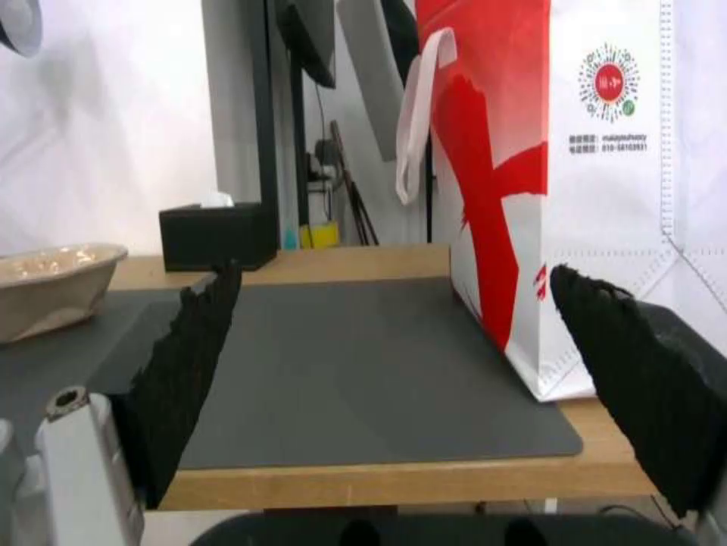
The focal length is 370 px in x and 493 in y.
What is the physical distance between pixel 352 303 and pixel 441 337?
0.506ft

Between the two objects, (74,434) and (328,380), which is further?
(328,380)

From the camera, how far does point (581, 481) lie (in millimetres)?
255

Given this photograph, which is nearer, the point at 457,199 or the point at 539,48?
the point at 539,48

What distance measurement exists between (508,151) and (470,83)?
0.06 m

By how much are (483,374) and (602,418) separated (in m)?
0.10

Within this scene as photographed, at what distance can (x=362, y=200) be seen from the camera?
289.3 cm

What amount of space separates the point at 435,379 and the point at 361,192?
262.2 cm

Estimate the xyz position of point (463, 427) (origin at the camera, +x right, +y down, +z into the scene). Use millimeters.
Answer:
(76, 89, 287)

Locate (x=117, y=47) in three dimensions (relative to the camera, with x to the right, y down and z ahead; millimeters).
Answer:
(-563, -387, 831)

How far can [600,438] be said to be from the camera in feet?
0.89

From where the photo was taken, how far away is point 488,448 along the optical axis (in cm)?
26.6

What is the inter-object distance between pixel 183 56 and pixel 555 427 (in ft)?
2.97

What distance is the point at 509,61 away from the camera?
29.7cm

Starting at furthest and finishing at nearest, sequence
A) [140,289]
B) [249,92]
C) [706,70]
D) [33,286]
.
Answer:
1. [249,92]
2. [140,289]
3. [33,286]
4. [706,70]

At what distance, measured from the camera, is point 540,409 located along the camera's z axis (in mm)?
301

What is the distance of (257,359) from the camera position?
0.40 meters

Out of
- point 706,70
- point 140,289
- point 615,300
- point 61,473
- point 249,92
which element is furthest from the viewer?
point 249,92

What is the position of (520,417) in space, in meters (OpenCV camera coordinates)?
(0.123, 0.085, 0.295)

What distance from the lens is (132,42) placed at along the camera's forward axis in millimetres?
828

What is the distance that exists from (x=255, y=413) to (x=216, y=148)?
0.69 metres

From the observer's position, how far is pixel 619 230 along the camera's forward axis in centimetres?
28.2

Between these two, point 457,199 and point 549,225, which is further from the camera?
point 457,199
